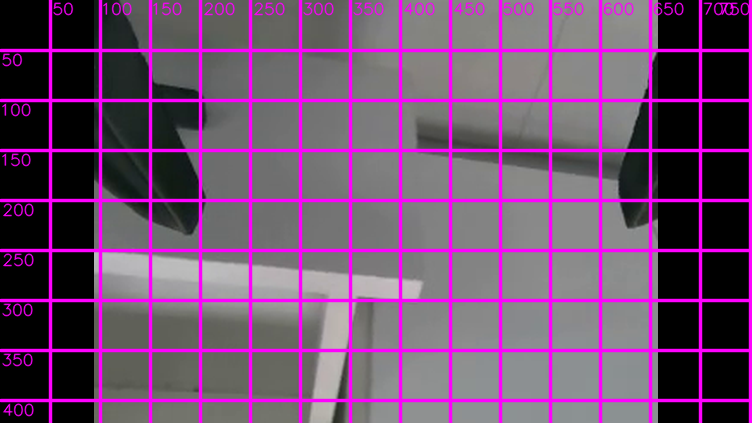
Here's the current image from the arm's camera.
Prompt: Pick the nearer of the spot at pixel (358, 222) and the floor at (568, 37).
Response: spot at pixel (358, 222)

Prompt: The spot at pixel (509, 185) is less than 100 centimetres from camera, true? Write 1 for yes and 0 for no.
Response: 1

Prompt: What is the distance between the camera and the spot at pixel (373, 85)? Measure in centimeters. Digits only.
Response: 41.6

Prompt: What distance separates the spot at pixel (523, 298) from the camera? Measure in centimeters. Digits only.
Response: 61.5

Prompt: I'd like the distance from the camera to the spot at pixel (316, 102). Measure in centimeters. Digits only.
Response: 39.2

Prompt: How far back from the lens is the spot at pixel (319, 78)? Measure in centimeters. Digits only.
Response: 41.3

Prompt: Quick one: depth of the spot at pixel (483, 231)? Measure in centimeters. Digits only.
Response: 68.3

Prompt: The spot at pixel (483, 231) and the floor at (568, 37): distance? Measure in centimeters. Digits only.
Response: 31.8

